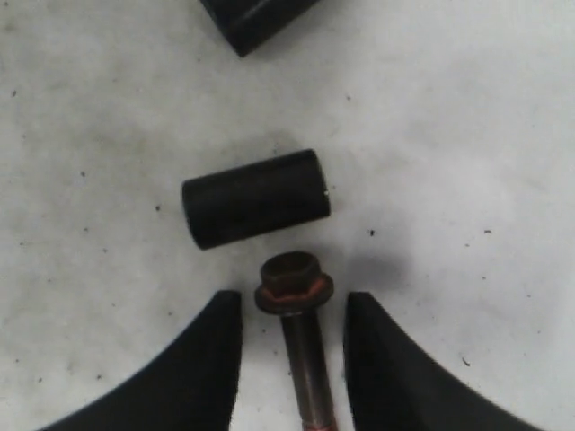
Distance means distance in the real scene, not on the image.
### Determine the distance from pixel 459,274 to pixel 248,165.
Approx. 6.6 centimeters.

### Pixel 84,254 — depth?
Approx. 11.8 centimeters.

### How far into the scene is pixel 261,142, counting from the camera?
Approx. 11.6 centimeters.

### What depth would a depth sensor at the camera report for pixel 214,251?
Approx. 12.0 centimeters.

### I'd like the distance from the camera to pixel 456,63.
Approx. 11.5 centimeters.

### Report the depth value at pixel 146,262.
Approx. 11.9 centimeters.

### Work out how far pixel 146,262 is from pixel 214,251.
Approx. 1.8 centimeters.

